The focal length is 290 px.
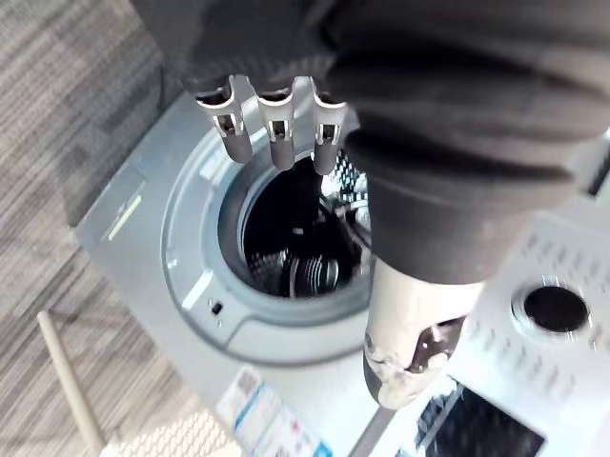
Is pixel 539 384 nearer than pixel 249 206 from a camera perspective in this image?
Yes

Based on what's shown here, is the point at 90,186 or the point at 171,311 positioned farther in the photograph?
the point at 90,186

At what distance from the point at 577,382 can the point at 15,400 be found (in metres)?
1.03

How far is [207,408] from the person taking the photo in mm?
322

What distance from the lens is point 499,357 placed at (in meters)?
0.24

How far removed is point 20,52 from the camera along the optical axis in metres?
0.43

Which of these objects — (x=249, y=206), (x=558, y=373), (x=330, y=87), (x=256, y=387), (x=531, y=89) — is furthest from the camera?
(x=249, y=206)

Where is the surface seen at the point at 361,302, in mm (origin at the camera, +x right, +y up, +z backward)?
(52, -69, -300)

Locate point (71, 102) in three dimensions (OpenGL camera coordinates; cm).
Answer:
(-42.1, 23.6, -50.1)

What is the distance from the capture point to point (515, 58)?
0.04 m

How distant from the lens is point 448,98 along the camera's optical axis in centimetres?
4.2

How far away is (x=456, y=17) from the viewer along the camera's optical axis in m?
0.04

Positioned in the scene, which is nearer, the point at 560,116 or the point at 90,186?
the point at 560,116

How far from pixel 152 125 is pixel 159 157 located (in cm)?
12.1

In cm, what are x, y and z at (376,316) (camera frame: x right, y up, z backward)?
(2.2, -2.8, -9.9)

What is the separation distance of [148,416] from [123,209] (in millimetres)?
866

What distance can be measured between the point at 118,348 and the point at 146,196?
21.07 inches

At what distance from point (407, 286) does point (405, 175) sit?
0.117ft

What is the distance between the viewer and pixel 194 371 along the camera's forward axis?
1.133ft

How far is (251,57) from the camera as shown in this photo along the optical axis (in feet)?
0.21

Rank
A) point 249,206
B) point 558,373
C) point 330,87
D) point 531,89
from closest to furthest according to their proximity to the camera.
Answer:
point 531,89, point 330,87, point 558,373, point 249,206

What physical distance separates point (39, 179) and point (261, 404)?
561mm

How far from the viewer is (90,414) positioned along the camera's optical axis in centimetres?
47.0
